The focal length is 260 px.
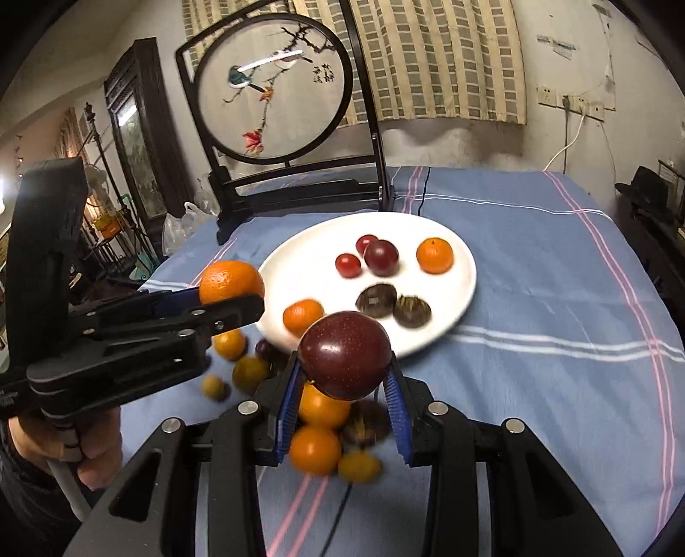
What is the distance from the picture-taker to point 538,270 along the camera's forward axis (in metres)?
0.269

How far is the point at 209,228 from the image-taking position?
57.1cm

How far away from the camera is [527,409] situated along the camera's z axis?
0.526 ft

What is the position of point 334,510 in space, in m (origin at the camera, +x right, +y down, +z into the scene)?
(-0.007, 0.157, 0.142)

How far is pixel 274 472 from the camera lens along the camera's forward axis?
0.171 meters

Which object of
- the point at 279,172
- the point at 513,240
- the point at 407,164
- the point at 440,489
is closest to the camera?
the point at 440,489

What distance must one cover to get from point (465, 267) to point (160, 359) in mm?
281

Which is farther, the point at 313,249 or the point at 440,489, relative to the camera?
the point at 313,249

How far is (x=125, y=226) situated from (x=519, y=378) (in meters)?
2.648

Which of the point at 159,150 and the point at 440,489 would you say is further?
the point at 159,150

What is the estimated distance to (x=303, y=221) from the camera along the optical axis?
484 millimetres

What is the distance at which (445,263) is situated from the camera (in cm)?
28.2

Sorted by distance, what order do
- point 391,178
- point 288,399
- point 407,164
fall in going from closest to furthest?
point 288,399 < point 391,178 < point 407,164

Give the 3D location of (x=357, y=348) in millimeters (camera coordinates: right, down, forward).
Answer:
(5, 21, 98)

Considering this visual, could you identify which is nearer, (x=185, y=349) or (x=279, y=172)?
(x=185, y=349)

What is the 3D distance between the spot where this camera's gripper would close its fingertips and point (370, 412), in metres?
0.074

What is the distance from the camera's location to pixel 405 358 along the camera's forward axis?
0.750ft

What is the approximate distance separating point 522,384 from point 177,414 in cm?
34.1

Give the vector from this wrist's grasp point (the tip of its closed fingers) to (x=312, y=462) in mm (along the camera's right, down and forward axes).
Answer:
(-22, 78, 21)

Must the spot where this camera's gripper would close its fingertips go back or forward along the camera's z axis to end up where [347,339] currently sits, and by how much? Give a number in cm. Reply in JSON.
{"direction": "back", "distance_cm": 3.0}

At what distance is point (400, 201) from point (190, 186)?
5.063 ft

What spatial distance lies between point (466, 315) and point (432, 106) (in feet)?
2.889

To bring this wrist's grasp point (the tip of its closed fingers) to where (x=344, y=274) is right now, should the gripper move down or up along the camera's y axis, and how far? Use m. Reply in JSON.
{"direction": "up", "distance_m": 0.057}

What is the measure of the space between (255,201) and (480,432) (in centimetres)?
55.4

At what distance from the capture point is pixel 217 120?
377 mm

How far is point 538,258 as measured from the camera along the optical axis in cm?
28.3

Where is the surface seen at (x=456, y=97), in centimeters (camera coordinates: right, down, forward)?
(41.3, -71.4, 71.3)
